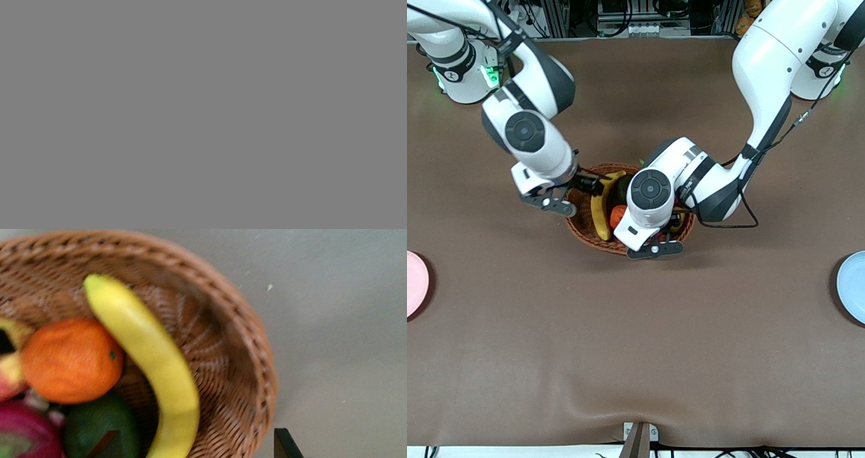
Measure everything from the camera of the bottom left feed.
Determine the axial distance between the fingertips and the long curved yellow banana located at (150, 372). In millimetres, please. Around 54 mm forward.
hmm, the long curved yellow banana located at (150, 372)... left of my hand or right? Easy: left.
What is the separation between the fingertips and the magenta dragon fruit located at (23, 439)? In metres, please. Close to 0.153 m.
